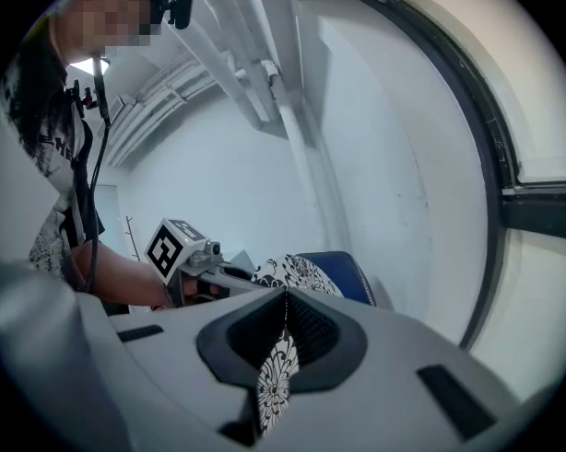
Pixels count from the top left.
[request] Give the depth of point <342, 236> relative to the camera. Measure in inches.
[reply] The depth is 44.6 inches.
[request] depth of point <380, 141>
Measure in inches.
[reply] Depth: 11.3 inches.
[request] Give me the depth of point <284, 206>. Measure in inches.
[reply] Around 53.9 inches.
[request] Is point <212, 123> more than 25 inches from where the picture was taken? Write 1 for yes and 0 for no.
[reply] 1
[request] What distance is point <388, 140> from the camera at, in inches?
[reply] 9.9 inches.
[request] is point <265, 102> more distant from the lens than point <380, 202>
Write 1 for yes and 0 for no.
[reply] 1
